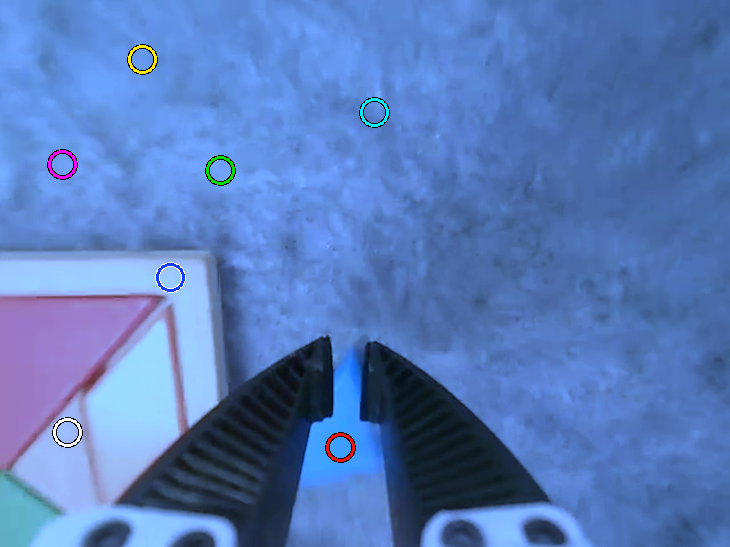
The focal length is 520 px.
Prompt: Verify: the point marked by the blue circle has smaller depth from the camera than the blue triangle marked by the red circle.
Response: Yes

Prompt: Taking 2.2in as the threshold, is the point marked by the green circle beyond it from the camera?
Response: Yes

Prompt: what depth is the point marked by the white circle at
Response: 5.4in

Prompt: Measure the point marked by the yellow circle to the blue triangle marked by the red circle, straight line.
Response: 4.4in

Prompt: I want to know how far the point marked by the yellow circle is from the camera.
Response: 4.7in

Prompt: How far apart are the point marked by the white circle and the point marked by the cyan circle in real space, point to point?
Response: 4.5in

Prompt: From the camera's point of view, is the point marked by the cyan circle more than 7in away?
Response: No

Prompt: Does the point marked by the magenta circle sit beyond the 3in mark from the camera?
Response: Yes

